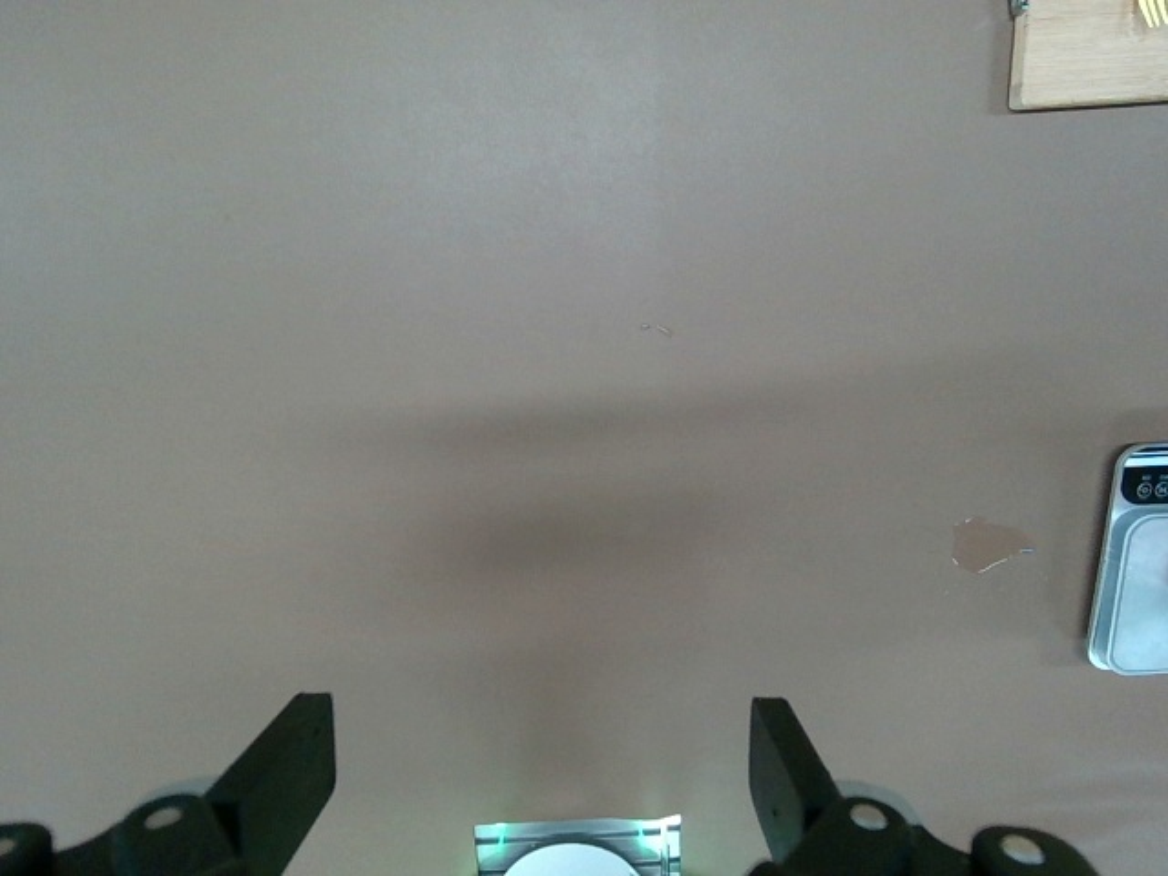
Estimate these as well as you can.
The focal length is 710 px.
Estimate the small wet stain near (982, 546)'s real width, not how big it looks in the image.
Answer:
About 6 cm, judging by the image.
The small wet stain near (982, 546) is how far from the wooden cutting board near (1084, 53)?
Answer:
roughly 37 cm
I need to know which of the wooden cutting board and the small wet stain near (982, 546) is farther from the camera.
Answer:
The more distant is the small wet stain.
